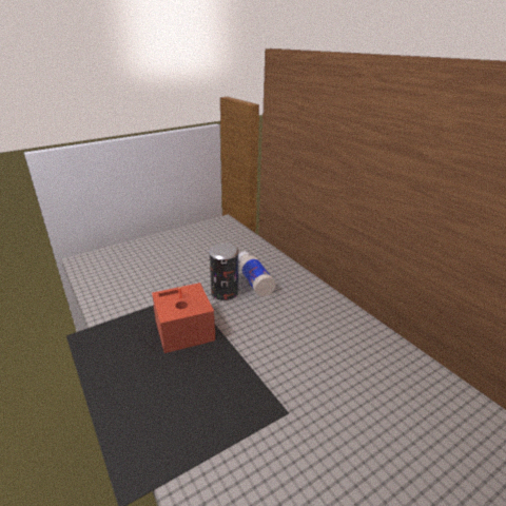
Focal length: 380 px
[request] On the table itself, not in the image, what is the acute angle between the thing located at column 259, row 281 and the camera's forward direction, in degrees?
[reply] Roughly 23°.
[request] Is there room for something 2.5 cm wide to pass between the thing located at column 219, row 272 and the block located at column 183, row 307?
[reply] Yes.
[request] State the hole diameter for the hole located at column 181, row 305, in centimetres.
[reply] Roughly 2.5 cm.
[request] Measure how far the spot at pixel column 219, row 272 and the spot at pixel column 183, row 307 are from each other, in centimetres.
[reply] Roughly 12.2 cm.
